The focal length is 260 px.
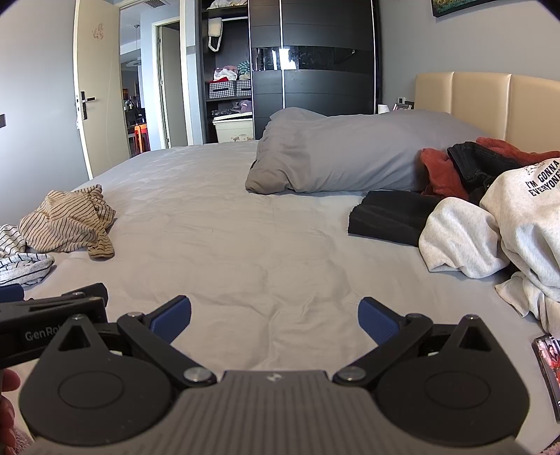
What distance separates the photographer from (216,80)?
2.471 metres

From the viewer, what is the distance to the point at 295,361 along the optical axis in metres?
0.284

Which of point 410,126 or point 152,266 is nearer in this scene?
point 152,266

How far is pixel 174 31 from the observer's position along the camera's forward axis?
297.5cm

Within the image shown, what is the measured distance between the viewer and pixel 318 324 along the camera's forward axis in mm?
333

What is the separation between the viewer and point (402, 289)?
39.5 centimetres

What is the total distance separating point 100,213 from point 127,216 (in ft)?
0.303

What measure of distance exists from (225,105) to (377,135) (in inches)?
90.32

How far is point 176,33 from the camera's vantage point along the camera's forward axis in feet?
9.920

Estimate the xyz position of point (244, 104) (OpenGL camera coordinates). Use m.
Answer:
(-0.334, 1.347, -2.502)

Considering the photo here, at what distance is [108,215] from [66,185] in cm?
168.5

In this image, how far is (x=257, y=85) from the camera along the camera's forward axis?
2.314 metres

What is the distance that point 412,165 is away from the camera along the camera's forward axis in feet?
2.297

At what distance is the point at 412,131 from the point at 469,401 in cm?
89.9

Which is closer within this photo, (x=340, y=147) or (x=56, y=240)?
(x=56, y=240)

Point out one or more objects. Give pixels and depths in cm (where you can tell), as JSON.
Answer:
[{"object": "folded black garment", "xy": [389, 217], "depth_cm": 58.6}, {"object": "photo card", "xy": [550, 368]}, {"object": "white printed sweatshirt", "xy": [508, 231]}, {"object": "cream headboard", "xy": [483, 102], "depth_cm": 83.6}]

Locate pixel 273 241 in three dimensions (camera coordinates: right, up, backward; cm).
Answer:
(-0.5, -1.5, -52.9)

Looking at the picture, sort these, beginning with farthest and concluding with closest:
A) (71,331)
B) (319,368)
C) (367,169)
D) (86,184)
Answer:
(86,184) → (367,169) → (319,368) → (71,331)
